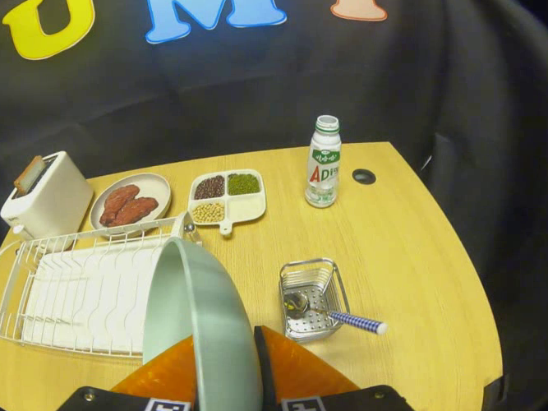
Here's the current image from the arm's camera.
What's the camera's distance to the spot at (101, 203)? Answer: 54.1 centimeters
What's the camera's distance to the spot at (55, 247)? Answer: 42.0 centimeters
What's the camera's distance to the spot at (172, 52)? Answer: 52.4 centimeters
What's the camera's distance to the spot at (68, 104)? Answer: 52.5 centimeters
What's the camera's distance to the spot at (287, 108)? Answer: 70.3 centimeters
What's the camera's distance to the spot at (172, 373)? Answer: 7.8 centimeters
